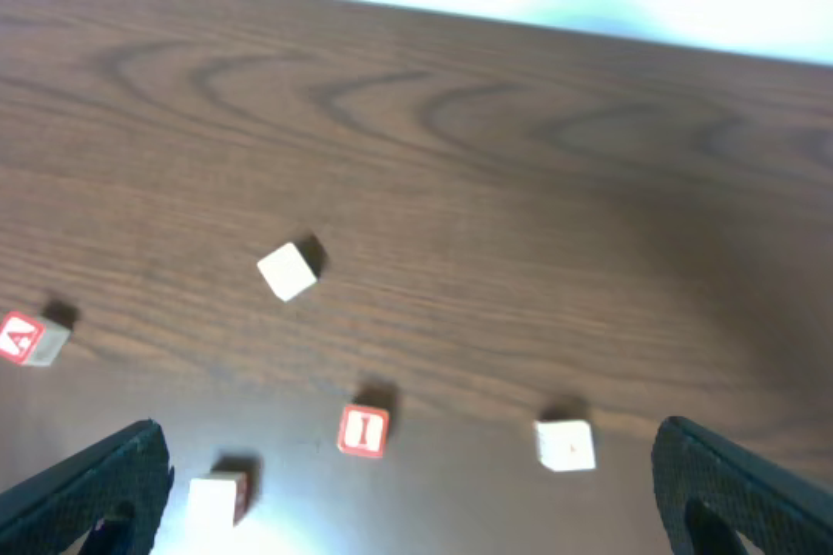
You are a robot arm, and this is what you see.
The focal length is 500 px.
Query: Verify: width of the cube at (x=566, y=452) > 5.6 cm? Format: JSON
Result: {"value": false}
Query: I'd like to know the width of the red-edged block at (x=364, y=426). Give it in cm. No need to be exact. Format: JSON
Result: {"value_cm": 3}
